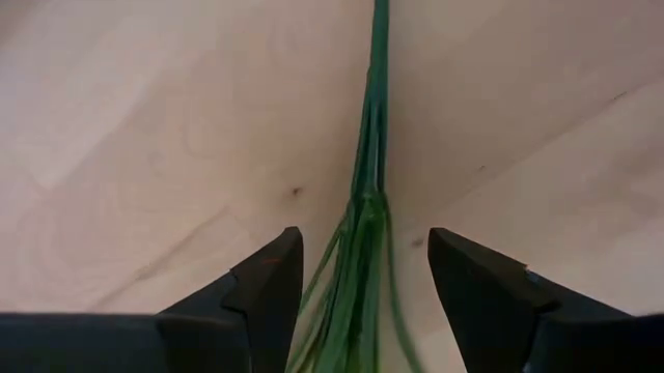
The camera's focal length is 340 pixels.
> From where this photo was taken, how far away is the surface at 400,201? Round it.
Maybe 13 centimetres.
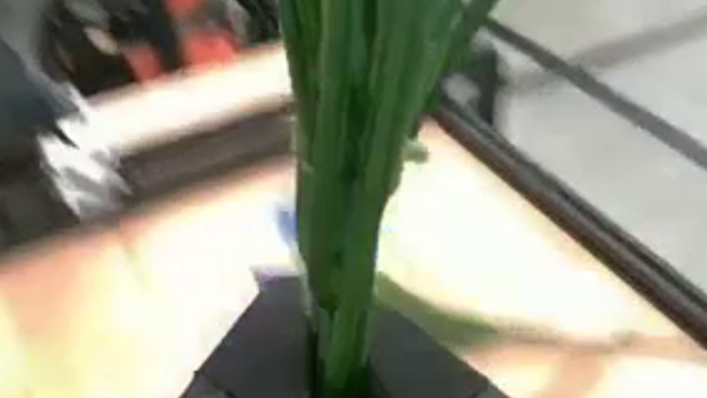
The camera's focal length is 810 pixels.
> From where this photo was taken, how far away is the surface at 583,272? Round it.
Maybe 59 centimetres.
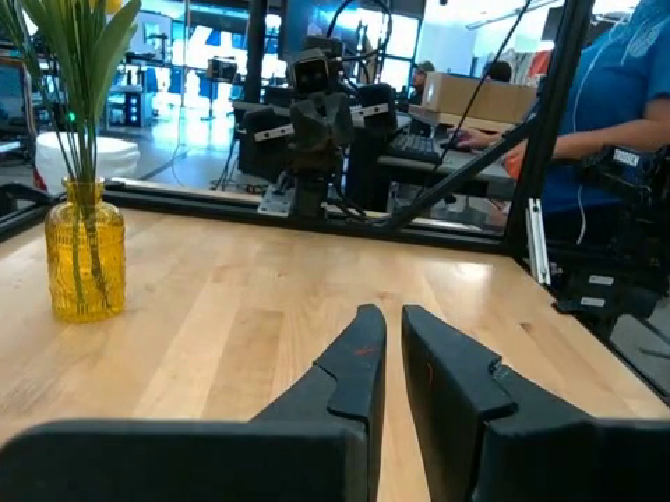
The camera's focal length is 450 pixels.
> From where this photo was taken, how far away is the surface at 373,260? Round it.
Maybe 68 centimetres.
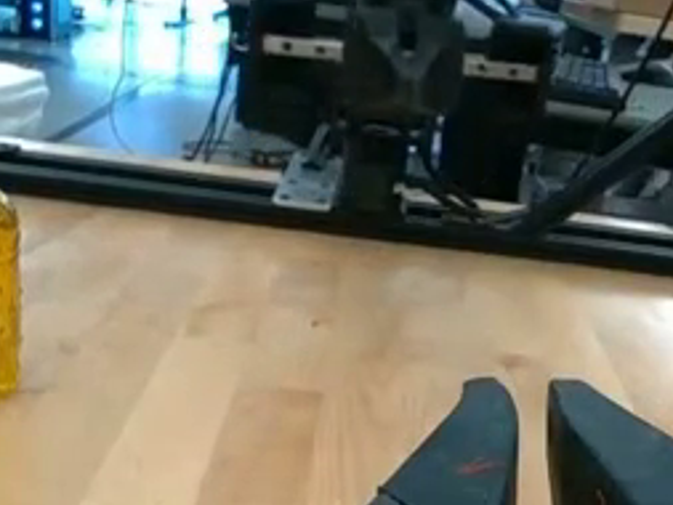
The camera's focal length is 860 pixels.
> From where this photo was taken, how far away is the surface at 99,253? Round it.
Maybe 66 centimetres.
